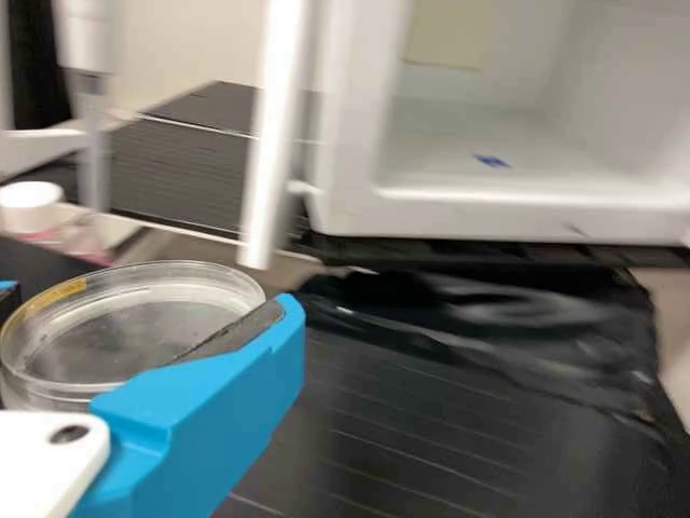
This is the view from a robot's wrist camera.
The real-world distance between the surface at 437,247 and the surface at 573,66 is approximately 265 mm.
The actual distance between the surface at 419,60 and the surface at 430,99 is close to 46 mm.
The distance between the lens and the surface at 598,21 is 456 mm.
